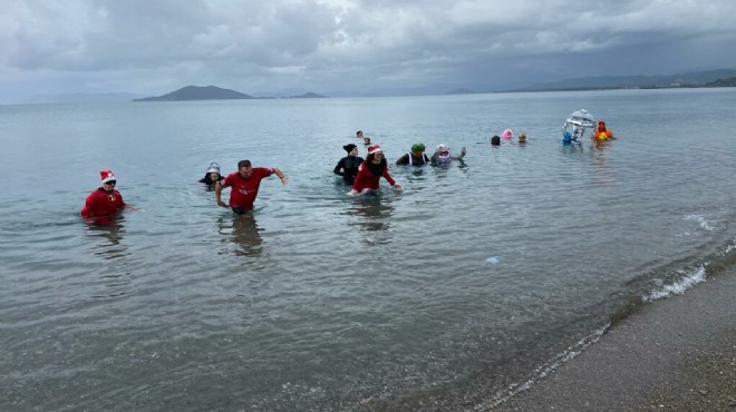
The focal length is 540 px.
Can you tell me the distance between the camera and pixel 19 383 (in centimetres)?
598

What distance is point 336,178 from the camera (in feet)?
70.2

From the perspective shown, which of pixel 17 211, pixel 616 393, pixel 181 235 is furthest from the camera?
pixel 17 211

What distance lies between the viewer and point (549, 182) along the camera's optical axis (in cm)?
1906

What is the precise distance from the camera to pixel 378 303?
8.01m

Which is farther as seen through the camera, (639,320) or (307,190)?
(307,190)

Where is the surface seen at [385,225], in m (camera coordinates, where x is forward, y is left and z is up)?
(13.06, -0.42, -0.47)

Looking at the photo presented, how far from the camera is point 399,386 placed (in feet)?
18.7

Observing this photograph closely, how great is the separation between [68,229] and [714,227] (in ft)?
50.5

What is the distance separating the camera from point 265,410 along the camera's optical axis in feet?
17.6

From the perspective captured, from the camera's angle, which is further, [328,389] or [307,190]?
[307,190]

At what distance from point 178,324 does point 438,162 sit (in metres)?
17.6

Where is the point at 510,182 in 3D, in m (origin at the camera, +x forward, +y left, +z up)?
(19.36, -5.10, 0.86)

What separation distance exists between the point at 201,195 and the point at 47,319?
11350 mm

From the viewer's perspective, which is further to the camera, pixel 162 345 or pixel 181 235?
pixel 181 235

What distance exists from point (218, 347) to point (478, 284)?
13.7ft

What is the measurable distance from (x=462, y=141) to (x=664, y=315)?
33.9 m

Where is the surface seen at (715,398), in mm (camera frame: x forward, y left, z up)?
(5105, -3288, -1821)

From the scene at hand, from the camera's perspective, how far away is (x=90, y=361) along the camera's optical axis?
21.1 feet

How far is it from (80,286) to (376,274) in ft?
16.7

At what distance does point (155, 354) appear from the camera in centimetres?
657

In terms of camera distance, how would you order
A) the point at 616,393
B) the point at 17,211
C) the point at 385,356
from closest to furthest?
the point at 616,393, the point at 385,356, the point at 17,211

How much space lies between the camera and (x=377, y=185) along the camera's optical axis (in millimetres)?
16609
